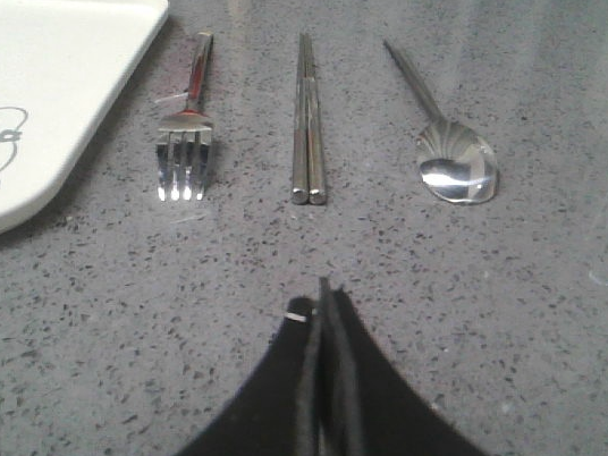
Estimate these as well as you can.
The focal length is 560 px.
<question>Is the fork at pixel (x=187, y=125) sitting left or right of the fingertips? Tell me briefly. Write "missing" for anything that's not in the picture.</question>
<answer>In this image, the fork at pixel (x=187, y=125) sits on the gripper's left.</answer>
